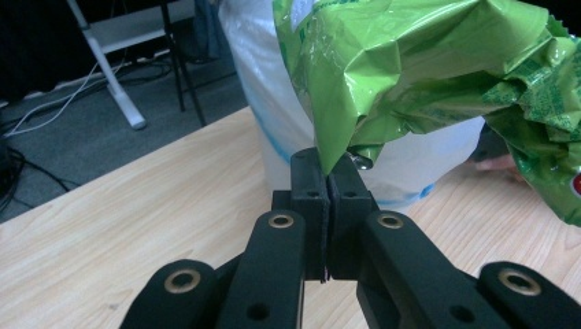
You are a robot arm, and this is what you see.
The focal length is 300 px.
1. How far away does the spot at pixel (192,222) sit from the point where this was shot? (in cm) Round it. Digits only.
37
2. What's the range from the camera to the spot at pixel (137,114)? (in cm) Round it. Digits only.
150
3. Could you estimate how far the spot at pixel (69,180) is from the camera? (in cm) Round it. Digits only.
127
